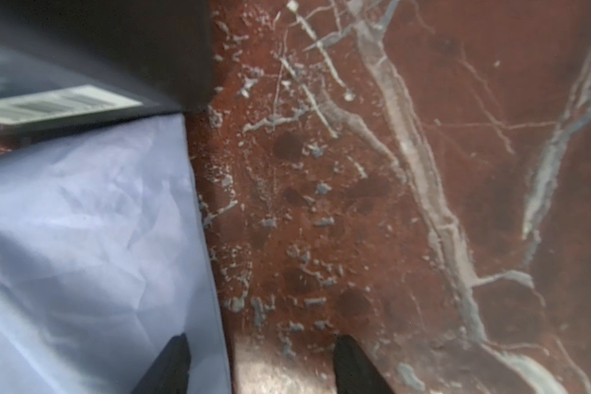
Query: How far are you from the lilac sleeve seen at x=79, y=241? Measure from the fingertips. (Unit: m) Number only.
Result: 0.064
